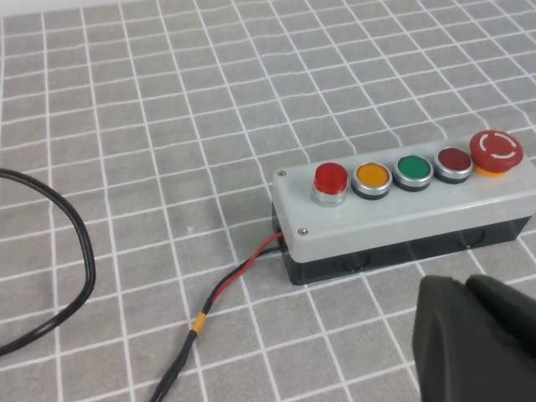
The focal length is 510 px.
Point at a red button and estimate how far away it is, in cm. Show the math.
Pixel: (496, 151)
Edges: (471, 151), (523, 151)
Size in pixels = 523 - 471 = 52 px
True size ≈ 3.8 cm
Distance from the camera = focal length · true size / size in pixels = 510 · 3.8 / 52 = 37.3 cm
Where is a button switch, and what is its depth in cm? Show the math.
Pixel: (371, 179)
Edges: (352, 180), (391, 180)
Size in pixels = 391 - 352 = 39 px
True size ≈ 2.8 cm
Distance from the camera = focal length · true size / size in pixels = 510 · 2.8 / 39 = 36.6 cm
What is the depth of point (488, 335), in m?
0.09
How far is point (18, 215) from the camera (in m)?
0.46
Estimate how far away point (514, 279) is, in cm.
40.6
